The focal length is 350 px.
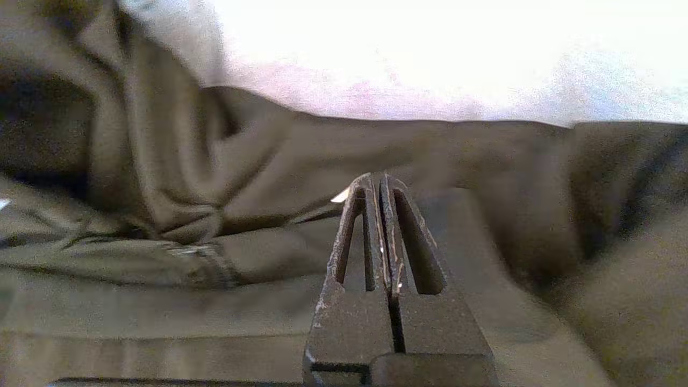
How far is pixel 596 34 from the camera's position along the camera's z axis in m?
0.210

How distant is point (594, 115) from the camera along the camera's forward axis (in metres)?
0.211

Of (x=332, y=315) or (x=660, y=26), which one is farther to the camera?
(x=660, y=26)

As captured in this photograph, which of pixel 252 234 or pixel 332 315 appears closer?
pixel 332 315

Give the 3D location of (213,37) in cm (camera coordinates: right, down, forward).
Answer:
(-10.1, -12.0, 26.5)

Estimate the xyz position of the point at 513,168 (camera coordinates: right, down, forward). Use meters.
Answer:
(0.102, -0.015, 0.206)

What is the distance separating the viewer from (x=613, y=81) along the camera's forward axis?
8.21 inches

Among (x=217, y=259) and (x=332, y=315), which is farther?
(x=217, y=259)

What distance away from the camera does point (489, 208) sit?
20.5 centimetres

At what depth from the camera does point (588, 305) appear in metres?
0.163

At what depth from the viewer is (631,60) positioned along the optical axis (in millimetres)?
206

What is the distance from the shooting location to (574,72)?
0.214m

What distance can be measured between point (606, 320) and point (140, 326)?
0.273 m

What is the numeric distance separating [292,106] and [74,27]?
140mm

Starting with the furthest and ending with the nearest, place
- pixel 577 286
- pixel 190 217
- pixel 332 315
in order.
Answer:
pixel 190 217 > pixel 577 286 > pixel 332 315

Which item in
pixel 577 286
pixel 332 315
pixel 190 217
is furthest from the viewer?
pixel 190 217

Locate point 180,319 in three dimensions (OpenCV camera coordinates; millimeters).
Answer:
(-107, 82, 222)

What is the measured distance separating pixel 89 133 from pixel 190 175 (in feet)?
0.289

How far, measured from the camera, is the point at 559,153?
198mm

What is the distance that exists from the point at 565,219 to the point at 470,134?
0.072 meters

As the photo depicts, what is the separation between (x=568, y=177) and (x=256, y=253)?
0.628 feet

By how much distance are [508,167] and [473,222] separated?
8.3 centimetres

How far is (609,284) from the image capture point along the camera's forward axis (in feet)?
0.529
